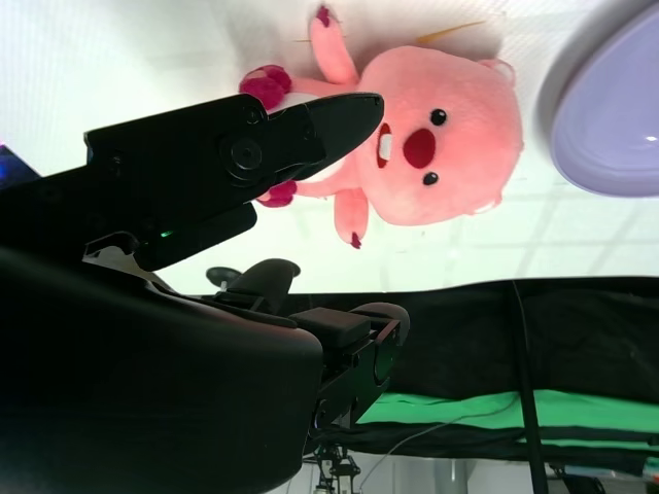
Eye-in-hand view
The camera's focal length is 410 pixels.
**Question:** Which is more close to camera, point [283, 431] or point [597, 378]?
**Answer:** Point [283, 431]

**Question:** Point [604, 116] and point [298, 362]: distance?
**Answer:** Around 13.0 in

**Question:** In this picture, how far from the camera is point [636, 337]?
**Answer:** Around 30.3 in

